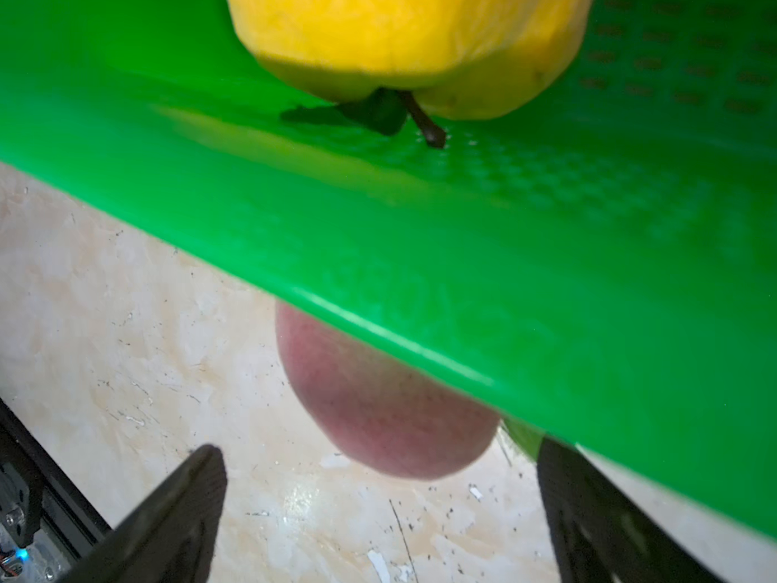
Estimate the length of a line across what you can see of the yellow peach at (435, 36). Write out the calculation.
Actual size ≈ 6.9 cm
Edges: (238, 36), (583, 36)
Size in the image = 583 - 238 = 345 px
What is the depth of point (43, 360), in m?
0.279
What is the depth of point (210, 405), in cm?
20.5
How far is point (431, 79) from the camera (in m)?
0.068
